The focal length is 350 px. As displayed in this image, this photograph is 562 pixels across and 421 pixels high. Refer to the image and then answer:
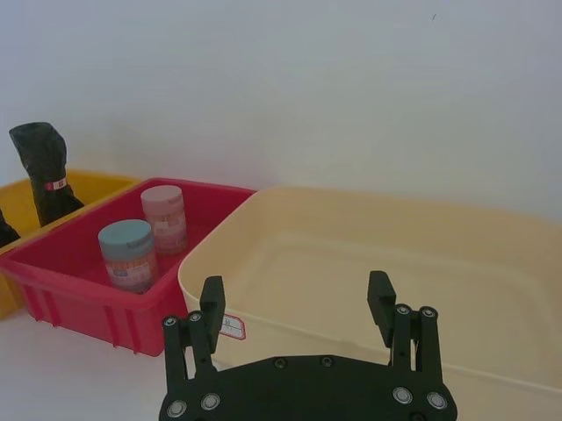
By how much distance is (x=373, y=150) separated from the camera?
0.425m

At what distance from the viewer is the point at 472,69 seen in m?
0.351

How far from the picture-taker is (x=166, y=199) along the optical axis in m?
0.413

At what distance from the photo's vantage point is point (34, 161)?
40.8 centimetres

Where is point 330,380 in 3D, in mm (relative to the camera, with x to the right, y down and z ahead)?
(15, 53, 108)

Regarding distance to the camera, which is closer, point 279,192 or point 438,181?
point 438,181

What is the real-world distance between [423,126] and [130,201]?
38.4 centimetres

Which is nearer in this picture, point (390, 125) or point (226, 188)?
point (390, 125)

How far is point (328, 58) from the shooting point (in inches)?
15.50

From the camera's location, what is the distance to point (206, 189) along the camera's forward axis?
485 millimetres

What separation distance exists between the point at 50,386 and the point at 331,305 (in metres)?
0.266

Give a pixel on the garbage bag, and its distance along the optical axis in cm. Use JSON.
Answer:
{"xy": [40, 159], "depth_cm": 40.9}

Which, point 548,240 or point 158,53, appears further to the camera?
point 158,53

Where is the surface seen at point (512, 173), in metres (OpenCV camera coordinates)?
(0.257, -0.042, 0.382)

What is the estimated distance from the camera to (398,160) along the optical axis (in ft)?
1.379

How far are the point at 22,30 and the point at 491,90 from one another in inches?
24.12

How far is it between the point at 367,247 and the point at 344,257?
35mm

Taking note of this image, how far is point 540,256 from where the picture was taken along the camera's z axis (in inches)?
15.33
